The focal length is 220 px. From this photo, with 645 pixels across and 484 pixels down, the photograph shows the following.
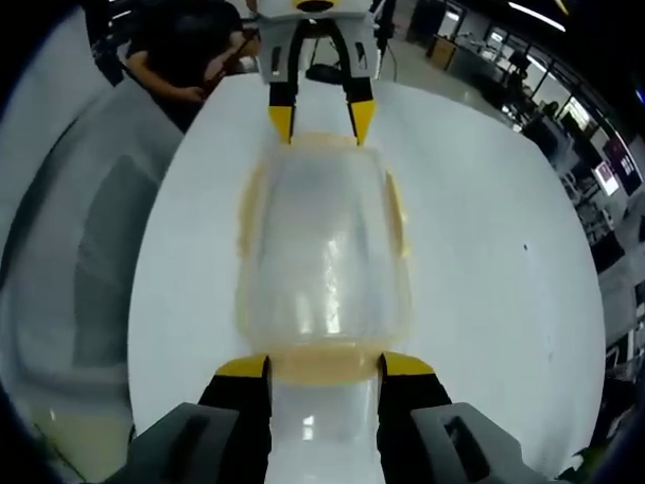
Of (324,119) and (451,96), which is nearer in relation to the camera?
(324,119)

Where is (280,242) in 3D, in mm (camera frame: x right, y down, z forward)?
(-38, 0, 202)

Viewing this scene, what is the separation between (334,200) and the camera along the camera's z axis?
0.220m

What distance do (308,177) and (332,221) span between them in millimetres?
58

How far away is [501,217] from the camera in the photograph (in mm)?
301

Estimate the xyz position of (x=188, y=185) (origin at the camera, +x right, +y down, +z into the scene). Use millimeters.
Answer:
(-182, -78, 259)

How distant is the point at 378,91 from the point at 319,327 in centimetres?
51.6

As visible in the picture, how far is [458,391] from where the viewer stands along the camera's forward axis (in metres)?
0.176

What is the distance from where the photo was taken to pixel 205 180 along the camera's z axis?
0.264 meters

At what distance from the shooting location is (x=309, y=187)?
0.225 m

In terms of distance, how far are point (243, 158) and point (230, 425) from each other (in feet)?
1.008

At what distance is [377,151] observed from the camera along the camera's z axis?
320mm

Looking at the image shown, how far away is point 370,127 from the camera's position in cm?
35.0

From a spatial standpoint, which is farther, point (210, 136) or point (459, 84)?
point (459, 84)

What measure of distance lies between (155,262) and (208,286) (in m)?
0.081

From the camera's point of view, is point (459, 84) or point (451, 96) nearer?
point (451, 96)

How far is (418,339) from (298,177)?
212mm

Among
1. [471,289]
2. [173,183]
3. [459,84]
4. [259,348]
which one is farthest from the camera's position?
[459,84]

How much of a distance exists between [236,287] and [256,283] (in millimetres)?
34

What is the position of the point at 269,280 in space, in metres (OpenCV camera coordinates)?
(-0.046, 0.034, 0.189)

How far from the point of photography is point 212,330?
0.187 m

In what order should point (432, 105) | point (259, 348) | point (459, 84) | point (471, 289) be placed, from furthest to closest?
1. point (459, 84)
2. point (432, 105)
3. point (471, 289)
4. point (259, 348)

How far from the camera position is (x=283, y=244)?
20.1 cm
